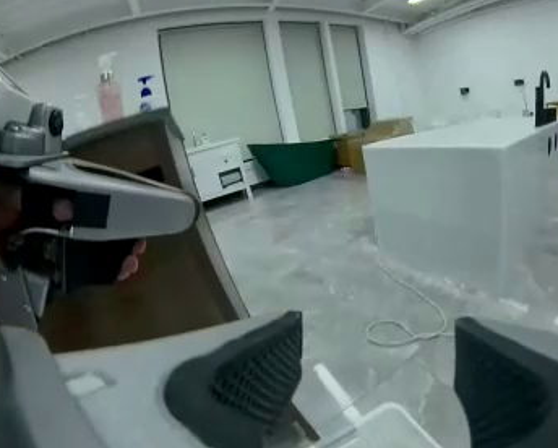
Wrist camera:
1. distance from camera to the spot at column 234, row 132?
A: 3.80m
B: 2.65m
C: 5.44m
A
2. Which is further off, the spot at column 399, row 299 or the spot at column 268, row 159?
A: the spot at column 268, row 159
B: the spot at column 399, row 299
A
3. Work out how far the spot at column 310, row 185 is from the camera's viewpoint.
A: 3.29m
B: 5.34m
A
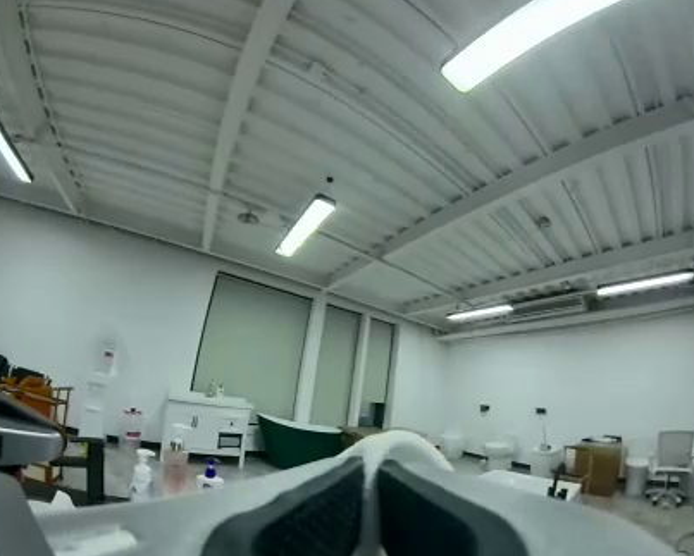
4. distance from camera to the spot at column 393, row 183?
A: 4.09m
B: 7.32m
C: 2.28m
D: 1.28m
C
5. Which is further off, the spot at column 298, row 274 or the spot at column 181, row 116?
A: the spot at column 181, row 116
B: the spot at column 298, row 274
B
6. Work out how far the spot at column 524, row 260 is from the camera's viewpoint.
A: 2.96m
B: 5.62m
A
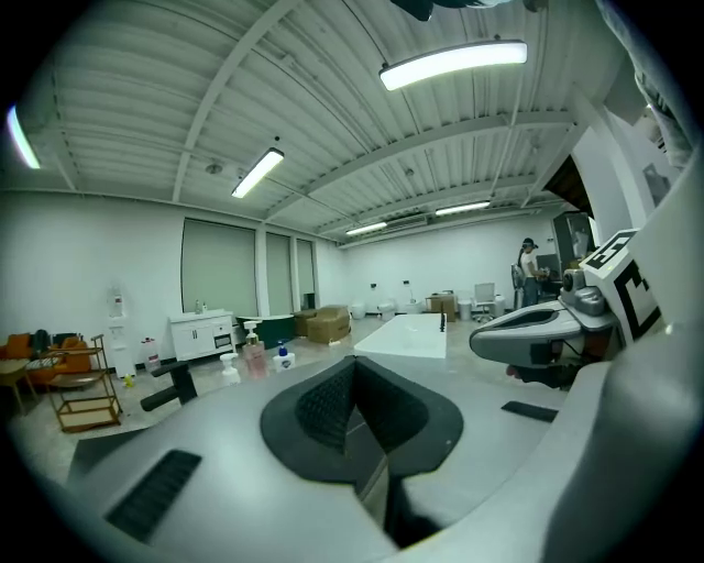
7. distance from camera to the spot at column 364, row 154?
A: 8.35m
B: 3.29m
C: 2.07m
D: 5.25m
C
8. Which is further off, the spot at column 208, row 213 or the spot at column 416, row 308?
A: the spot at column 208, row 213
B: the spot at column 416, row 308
B
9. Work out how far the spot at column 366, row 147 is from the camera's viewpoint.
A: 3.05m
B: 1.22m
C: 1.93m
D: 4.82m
C
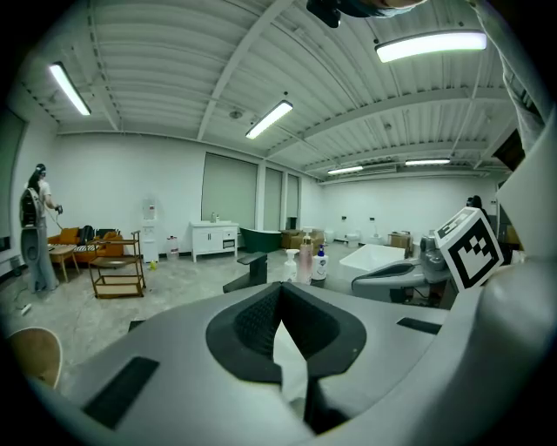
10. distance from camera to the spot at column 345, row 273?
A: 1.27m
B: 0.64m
A
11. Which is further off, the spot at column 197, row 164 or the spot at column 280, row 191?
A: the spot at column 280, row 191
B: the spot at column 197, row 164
A
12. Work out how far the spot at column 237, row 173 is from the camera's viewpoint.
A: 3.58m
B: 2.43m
A
